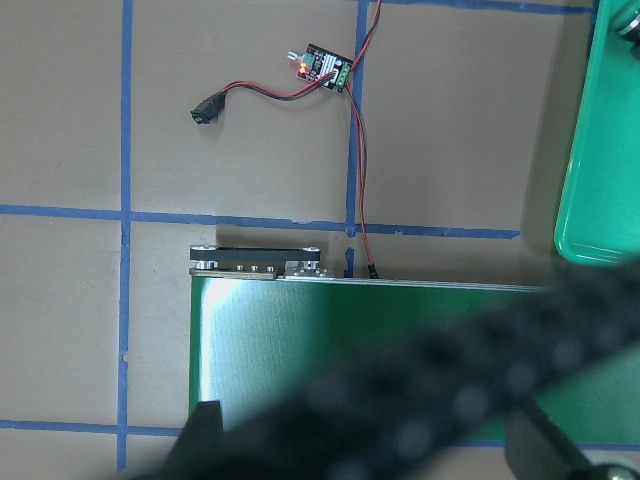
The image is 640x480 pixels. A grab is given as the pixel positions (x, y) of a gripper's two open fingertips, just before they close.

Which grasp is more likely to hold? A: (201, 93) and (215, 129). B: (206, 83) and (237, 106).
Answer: A

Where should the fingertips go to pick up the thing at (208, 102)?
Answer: [[196, 95], [225, 122]]

